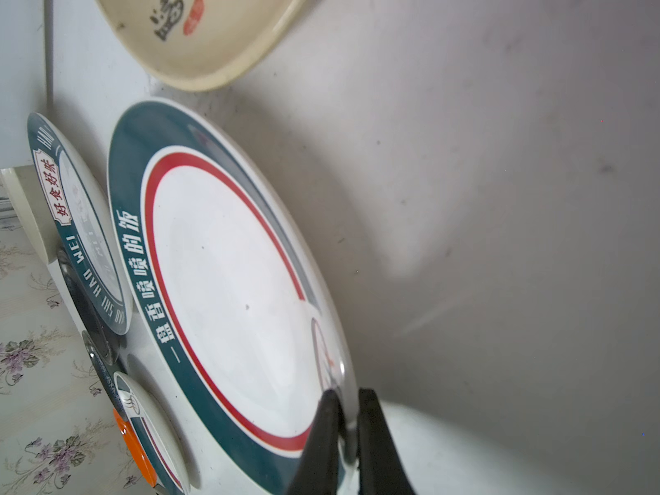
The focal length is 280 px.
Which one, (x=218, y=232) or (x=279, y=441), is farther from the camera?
(x=279, y=441)

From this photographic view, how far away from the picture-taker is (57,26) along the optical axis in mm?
183

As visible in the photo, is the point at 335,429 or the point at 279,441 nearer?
the point at 335,429

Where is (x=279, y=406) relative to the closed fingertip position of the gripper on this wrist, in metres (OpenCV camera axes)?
(-0.029, 0.024, 0.044)

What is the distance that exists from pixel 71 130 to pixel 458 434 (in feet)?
1.077

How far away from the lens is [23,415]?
650 millimetres

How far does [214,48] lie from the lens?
8.2 centimetres

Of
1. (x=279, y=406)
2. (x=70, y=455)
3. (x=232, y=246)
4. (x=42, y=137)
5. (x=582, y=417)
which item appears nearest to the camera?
(x=582, y=417)

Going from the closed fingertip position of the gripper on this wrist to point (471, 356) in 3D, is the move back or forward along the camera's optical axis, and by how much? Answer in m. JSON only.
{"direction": "back", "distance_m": 0.023}

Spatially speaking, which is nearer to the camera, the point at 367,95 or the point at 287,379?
the point at 367,95

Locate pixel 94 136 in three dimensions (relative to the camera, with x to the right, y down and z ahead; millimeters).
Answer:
(-168, -74, 207)

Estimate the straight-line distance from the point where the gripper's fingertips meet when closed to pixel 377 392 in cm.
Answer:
1.4

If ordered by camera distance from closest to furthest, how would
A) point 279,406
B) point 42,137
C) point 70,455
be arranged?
point 279,406
point 42,137
point 70,455

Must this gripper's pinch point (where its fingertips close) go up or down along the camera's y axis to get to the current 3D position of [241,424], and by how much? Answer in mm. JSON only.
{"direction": "down", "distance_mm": 48}

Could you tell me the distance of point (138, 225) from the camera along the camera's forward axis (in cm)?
16.7

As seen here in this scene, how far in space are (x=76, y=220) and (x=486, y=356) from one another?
1.260 feet

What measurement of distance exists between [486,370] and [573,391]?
18mm

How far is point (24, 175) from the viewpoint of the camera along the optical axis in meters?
0.319

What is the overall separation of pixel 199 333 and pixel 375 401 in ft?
0.452

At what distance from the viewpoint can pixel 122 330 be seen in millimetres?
271

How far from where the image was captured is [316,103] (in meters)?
0.075

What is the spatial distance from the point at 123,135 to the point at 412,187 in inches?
5.34

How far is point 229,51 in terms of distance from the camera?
2.92 inches

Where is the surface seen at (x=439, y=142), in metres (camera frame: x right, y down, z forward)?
(0.024, -0.022, 0.059)

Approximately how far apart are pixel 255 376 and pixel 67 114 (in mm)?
248

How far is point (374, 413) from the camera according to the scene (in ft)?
0.240

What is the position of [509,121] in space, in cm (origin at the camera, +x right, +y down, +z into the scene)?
(3.4, -2.3, 5.1)
